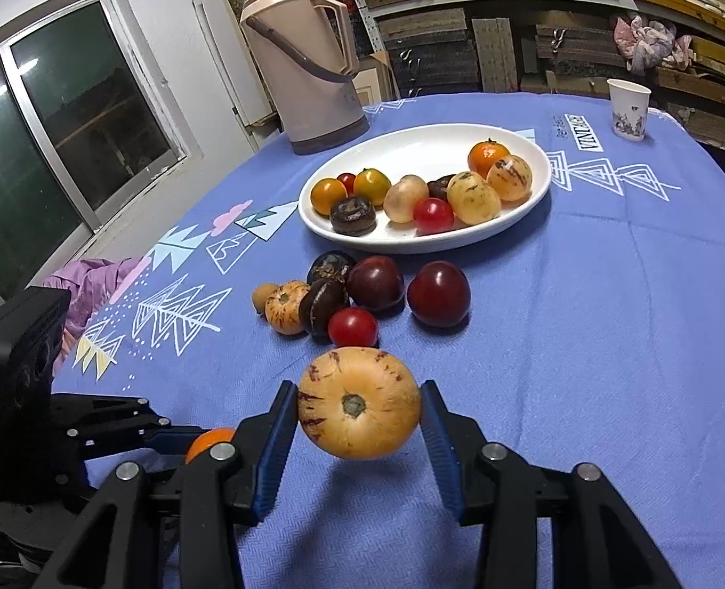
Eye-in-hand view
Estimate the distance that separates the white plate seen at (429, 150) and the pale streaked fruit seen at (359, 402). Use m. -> I get 0.367 m.
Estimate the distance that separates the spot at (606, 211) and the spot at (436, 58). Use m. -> I get 1.310 m.
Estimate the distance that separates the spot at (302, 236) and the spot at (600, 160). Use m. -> I get 0.373 m.
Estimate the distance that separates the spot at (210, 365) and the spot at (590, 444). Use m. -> I get 0.274 m.
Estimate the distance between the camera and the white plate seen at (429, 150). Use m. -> About 0.387 m from the camera.
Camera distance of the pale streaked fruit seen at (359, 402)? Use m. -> Approximately 0.109 m.
